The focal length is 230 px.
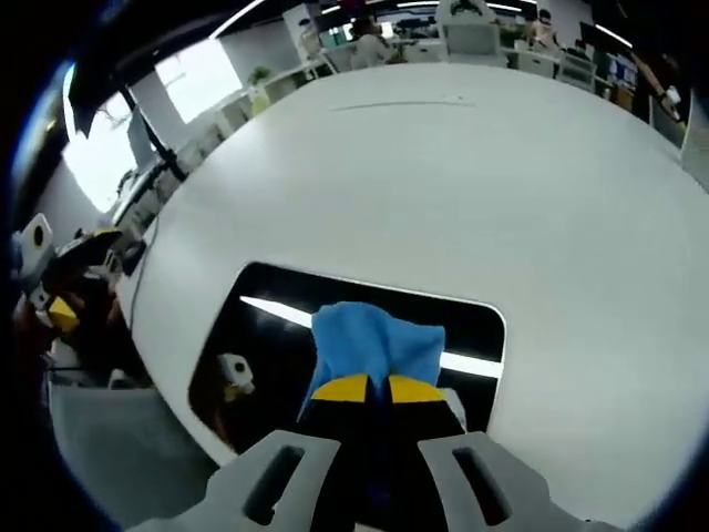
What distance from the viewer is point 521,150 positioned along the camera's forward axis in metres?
0.218

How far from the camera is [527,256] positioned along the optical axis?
0.148m

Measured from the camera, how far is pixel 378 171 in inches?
9.63

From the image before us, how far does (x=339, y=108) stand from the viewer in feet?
1.404

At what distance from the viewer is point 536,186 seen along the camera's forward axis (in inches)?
7.14

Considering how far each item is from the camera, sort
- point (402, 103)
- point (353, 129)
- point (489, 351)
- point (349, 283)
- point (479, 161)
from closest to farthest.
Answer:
point (489, 351) → point (349, 283) → point (479, 161) → point (353, 129) → point (402, 103)

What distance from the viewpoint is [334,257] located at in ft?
0.628

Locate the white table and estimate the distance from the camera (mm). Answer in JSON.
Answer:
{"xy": [443, 177], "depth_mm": 214}

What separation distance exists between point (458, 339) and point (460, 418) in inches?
1.88

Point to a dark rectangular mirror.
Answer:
(465, 321)

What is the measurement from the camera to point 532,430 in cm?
8.6

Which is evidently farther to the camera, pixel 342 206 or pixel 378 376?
pixel 342 206

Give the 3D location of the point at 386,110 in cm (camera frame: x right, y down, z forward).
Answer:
(3.8, -29.6, 35.6)

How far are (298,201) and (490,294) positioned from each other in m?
0.216

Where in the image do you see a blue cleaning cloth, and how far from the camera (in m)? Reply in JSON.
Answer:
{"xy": [371, 338], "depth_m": 0.114}

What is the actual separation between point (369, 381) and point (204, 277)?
23.6 cm

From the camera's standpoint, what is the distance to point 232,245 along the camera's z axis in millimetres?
243

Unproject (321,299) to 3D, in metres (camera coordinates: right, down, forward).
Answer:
(-0.032, 0.021, 0.168)

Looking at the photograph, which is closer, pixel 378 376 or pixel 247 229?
pixel 378 376

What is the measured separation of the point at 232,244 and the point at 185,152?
468.6 centimetres
